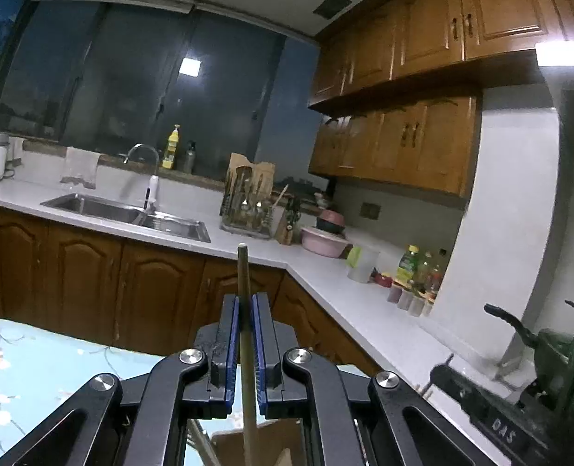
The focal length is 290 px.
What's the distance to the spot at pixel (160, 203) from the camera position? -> 151.6 cm
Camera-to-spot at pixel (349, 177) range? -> 148.1 cm
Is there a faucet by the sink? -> Yes, there is.
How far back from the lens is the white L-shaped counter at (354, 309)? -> 91.6 cm
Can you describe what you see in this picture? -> A kitchen with brown wooden cabinets, a white L-shaped counter with a metal sink and various bottles and utensils, and a light blue floral surface in the foreground beneath black gripper parts.
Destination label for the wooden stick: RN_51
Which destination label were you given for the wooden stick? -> The destination label for the wooden stick is RN_51.
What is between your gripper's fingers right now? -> A thin wooden stick, like a chopstick, is upright between my gripper's fingers.
